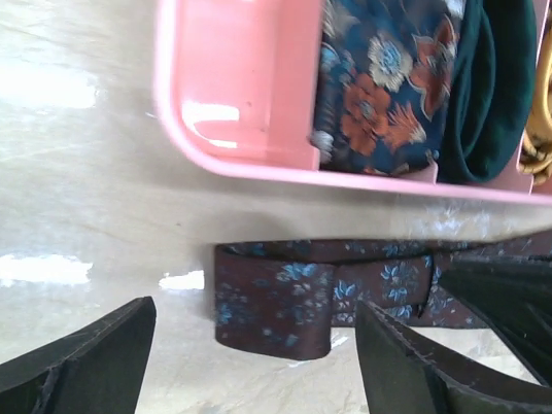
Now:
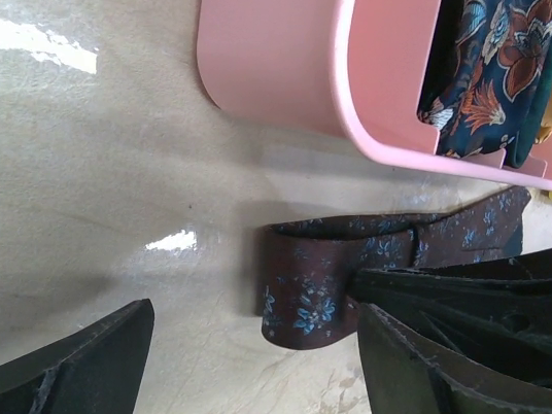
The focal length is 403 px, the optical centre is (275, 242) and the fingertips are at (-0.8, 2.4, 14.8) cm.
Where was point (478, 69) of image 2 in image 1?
[378, 95]
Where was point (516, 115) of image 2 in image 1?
[435, 132]
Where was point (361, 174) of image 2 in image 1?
[357, 200]
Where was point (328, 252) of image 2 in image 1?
[299, 273]
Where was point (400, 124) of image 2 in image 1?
[286, 147]
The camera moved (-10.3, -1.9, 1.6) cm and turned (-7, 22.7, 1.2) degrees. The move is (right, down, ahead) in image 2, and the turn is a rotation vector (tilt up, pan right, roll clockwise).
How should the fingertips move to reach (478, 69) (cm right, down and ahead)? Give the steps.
Match in image 1: (378, 95)
Lens distortion: small
Corrected for the turn = (378, 95) rotated by (7, -22.7, -1.2) degrees = (213, 39)
Disparity in x = 213 - 478 = -265 px
Pixels from centre = 213 - 275 = -62 px
Depth = (focal length * move right - pixels from centre * move ahead) / disparity = (403 * (-10.3) - (-62) * 1.6) / (-265) = (-4150.9 - (-99.2)) / (-265) = -4051.7 / (-265) = 15.3 cm
Right of the camera ~ 7.8 cm
Down from the camera ~ -6.7 cm
Offset = (right, down, depth) - fingertips = (7.8, -6.7, 15.3) - (-0.8, 2.4, 14.8) = (8.6, -9.1, 0.5) cm
Would closing now pinch that exact spot? no
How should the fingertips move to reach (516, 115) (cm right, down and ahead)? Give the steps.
Match in image 1: (435, 132)
Lens distortion: small
Corrected for the turn = (435, 132) rotated by (7, -22.7, -1.2) degrees = (268, 85)
Disparity in x = 268 - 516 = -248 px
Pixels from centre = 268 - 275 = -7 px
Depth = (focal length * move right - pixels from centre * move ahead) / disparity = (403 * (-10.3) - (-7) * 1.6) / (-248) = (-4150.9 - (-11.2)) / (-248) = -4139.7 / (-248) = 16.7 cm
Right of the camera = (x - centre x) * depth / focal length = (516 - 275) * 16.7 / 403 = 10.0 cm
Down from the camera = (y - centre y) * depth / focal length = (115 - 242) * 16.7 / 403 = -5.3 cm
Offset = (right, down, depth) - fingertips = (10.0, -5.3, 16.7) - (-0.8, 2.4, 14.8) = (10.8, -7.7, 1.9) cm
Would closing now pinch that exact spot? no
